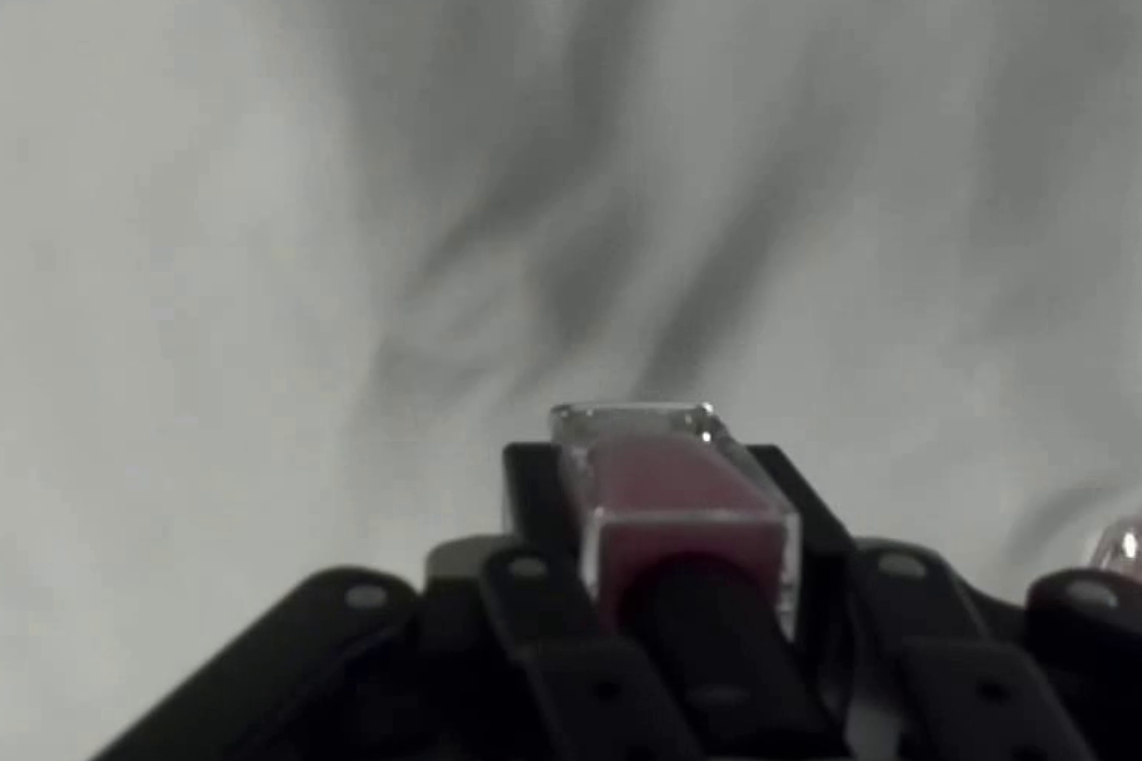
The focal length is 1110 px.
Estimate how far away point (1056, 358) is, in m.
0.219
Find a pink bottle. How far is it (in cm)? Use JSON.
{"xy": [675, 473], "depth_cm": 14.7}
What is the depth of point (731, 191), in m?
0.209
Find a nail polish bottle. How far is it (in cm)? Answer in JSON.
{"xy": [690, 538], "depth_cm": 13.6}
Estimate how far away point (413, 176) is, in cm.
20.9
